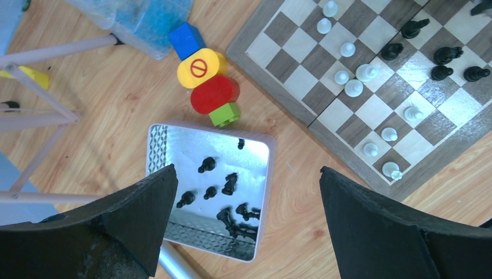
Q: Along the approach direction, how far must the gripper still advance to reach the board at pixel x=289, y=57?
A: 18.9cm
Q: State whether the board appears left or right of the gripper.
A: right
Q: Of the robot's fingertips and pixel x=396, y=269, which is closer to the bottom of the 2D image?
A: pixel x=396, y=269
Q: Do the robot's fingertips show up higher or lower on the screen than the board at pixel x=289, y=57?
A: lower
